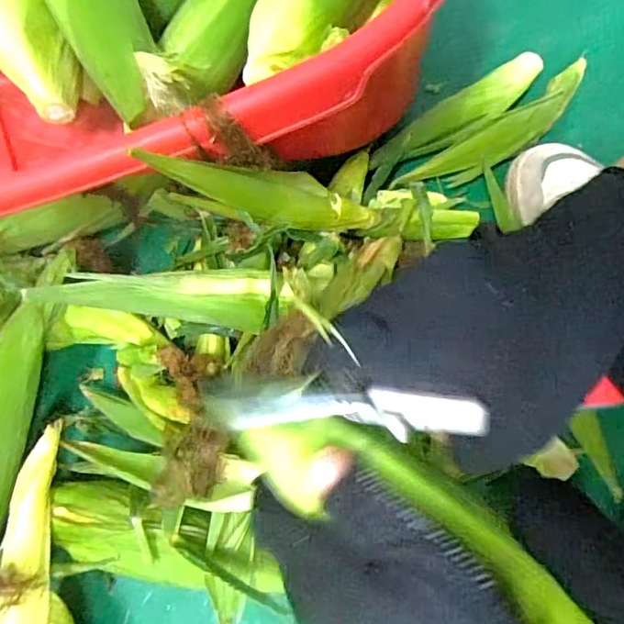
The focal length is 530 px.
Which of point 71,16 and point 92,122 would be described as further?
point 92,122

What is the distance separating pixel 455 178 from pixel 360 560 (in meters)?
0.412

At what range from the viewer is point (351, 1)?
1.201 ft

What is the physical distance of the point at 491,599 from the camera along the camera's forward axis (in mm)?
190

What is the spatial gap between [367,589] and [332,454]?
1.91 inches

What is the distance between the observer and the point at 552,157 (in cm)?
48.1

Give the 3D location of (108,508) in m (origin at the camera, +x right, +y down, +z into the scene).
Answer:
(-0.156, 0.152, 0.407)

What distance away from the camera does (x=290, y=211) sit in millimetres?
402

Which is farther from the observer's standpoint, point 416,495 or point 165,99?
point 165,99

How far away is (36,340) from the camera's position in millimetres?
424

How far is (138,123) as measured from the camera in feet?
1.174

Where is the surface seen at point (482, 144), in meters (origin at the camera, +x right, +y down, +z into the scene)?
(0.166, -0.163, 0.516)

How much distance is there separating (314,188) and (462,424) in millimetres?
269

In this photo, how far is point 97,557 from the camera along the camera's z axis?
1.324ft

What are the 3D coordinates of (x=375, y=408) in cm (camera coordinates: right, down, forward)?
(2.6, 3.9, 21.5)

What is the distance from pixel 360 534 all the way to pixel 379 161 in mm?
399

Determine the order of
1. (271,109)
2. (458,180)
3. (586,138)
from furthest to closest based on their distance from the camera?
(586,138)
(458,180)
(271,109)

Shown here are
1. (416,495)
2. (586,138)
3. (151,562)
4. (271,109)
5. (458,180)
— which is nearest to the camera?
(416,495)

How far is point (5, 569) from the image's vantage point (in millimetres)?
385

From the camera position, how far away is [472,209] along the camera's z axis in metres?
0.510

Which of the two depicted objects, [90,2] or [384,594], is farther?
[90,2]

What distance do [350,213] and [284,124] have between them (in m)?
0.117

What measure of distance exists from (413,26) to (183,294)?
23.5cm
